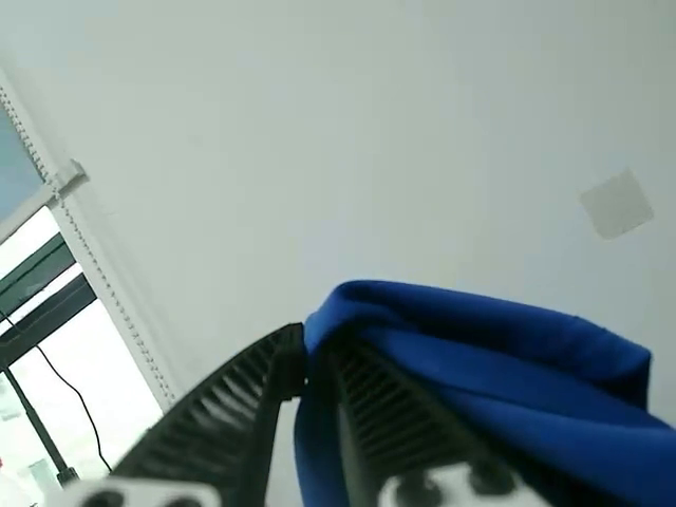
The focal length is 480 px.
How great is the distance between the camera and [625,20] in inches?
20.89

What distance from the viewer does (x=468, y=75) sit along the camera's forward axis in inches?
21.56

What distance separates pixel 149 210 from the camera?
624mm

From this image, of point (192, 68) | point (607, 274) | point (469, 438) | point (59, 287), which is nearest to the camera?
point (469, 438)

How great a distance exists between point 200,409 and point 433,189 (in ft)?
1.65

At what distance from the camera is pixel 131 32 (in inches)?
23.95

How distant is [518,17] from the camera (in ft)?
1.75

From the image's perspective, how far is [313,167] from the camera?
58.6 centimetres

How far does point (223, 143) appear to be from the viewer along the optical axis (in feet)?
1.97

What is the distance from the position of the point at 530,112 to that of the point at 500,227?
13.4 cm

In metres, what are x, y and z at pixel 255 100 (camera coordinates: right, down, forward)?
(-0.101, -0.190, 0.591)

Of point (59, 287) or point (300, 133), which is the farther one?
point (59, 287)

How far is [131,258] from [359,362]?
587 mm

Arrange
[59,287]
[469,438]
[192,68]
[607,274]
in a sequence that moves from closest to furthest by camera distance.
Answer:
[469,438]
[607,274]
[192,68]
[59,287]

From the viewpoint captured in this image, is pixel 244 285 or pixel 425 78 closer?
pixel 425 78

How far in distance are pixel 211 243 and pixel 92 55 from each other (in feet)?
0.95

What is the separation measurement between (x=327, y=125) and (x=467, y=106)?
0.539 feet

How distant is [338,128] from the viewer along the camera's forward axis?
0.58 m

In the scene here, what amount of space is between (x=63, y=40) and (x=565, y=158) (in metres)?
0.65

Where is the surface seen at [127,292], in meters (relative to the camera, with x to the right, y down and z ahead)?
(-0.278, 0.050, 0.637)

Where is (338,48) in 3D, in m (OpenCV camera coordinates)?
(0.003, -0.245, 0.568)

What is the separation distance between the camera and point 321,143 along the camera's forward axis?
0.58 meters

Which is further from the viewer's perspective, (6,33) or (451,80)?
(6,33)
